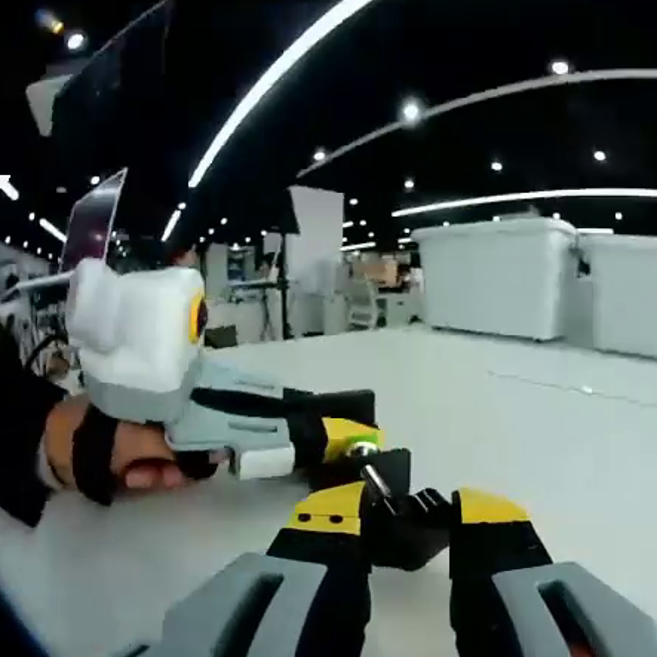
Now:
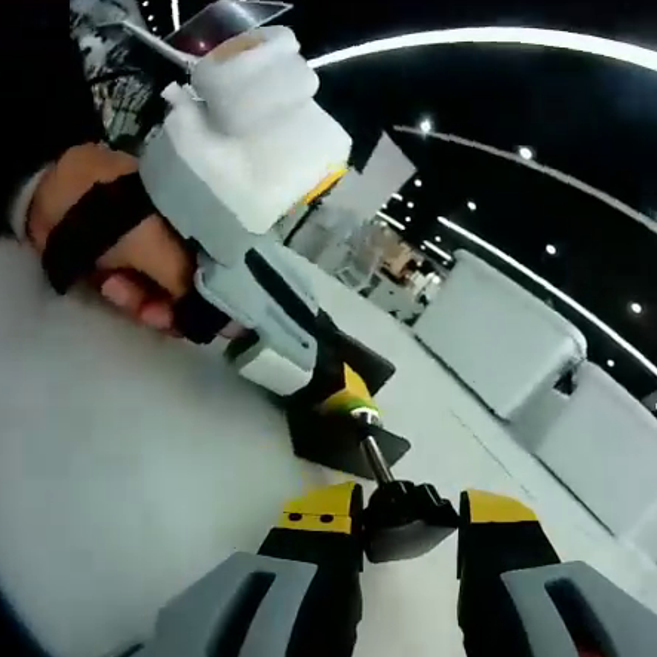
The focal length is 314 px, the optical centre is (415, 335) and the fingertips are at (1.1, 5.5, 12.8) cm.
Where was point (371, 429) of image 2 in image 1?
[367, 458]
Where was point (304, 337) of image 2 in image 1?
[271, 424]
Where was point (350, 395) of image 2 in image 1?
[340, 440]
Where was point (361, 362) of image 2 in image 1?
[339, 407]
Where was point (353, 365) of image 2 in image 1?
[334, 414]
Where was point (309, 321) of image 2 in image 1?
[273, 407]
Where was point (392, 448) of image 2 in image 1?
[392, 464]
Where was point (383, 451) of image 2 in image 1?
[381, 472]
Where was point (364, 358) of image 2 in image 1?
[338, 402]
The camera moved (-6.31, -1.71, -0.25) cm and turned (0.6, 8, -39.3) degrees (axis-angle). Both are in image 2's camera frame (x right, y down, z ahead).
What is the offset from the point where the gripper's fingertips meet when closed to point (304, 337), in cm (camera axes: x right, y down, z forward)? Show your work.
Match in image 1: (271, 424)
Lens distortion: too large to triangulate
Estimated depth ≈ 14.0 cm
Right of the camera ≈ -5.1 cm
Down from the camera ≈ 0.1 cm
Offset = (right, down, depth) - fingertips = (-5.1, 0.1, 14.0) - (1.1, 5.5, 12.8) = (-6.2, -5.4, 1.2) cm
Between the fingers? no
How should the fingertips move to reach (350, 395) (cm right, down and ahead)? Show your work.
Match in image 1: (340, 440)
Lens distortion: too large to triangulate
Estimated depth ≈ 15.2 cm
Right of the camera = (x - centre x) × depth / focal length = (350 - 415) × 15.2 / 314 = -3.1 cm
Down from the camera = (y - centre y) × depth / focal length = (395 - 335) × 15.2 / 314 = 2.9 cm
Offset = (right, down, depth) - fingertips = (-3.1, 2.9, 15.2) - (1.1, 5.5, 12.8) = (-4.2, -2.6, 2.4) cm
Between the fingers? no
